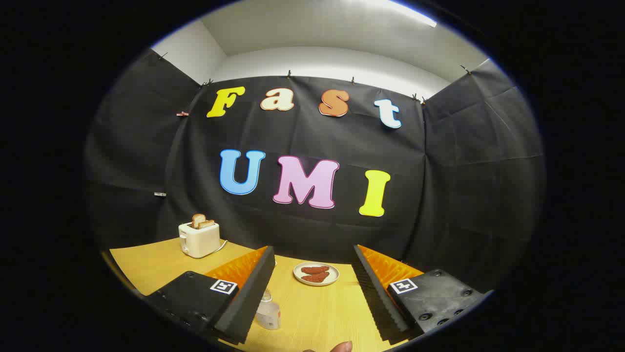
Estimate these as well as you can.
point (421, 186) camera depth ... 86.7 centimetres
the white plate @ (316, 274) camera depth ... 57.7 centimetres
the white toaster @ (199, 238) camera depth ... 52.1 centimetres
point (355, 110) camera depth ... 92.6 centimetres
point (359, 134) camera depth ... 90.8 centimetres
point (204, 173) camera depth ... 90.5 centimetres
